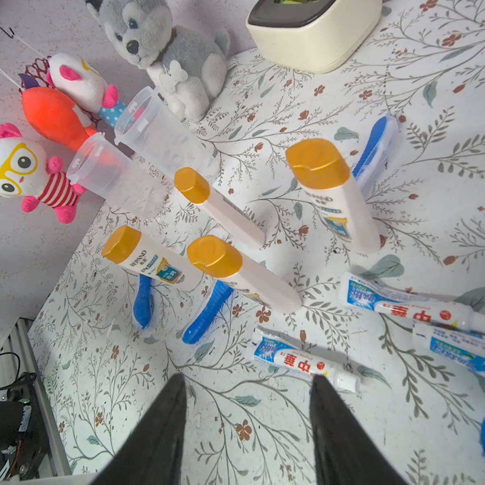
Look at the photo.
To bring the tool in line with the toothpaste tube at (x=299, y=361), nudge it right.
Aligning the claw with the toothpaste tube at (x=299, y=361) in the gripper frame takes 4.1 cm right and 9.5 cm down.
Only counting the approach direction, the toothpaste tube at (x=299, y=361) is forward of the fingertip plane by 9.4 cm.
